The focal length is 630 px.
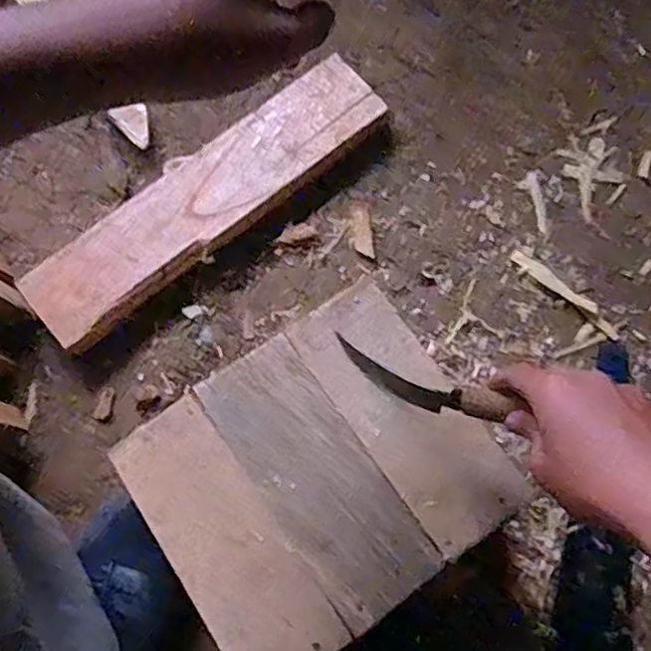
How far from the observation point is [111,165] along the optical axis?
2.338 ft

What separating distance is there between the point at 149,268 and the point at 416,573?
384mm

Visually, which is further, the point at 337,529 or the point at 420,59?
the point at 420,59

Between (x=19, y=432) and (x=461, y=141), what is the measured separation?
1.832ft

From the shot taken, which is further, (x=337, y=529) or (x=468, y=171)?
(x=468, y=171)

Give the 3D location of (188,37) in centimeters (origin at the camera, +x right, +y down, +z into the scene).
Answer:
(-5.9, -12.3, 27.0)

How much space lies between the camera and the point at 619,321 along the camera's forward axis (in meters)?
0.66

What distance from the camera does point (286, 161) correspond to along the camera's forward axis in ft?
2.18

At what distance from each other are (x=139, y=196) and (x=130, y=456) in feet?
0.93

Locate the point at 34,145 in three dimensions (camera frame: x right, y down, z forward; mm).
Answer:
(-325, -201, 705)

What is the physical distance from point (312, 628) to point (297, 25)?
1.392 feet

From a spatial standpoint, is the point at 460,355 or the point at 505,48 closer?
the point at 460,355

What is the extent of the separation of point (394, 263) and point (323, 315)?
6.21 inches

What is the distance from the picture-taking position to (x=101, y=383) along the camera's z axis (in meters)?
0.64

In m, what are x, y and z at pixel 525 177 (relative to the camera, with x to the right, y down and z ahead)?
(0.222, -0.165, 0.704)

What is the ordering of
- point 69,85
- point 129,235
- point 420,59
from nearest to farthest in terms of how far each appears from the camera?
point 69,85 < point 129,235 < point 420,59

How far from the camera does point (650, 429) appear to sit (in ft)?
1.13

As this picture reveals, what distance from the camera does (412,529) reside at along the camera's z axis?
50.3cm

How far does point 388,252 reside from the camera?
2.231ft

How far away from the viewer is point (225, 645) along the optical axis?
49.0cm

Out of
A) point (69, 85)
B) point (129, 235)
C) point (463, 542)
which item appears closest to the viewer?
point (69, 85)

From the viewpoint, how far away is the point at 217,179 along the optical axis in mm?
661

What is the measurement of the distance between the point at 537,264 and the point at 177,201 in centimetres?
38.5
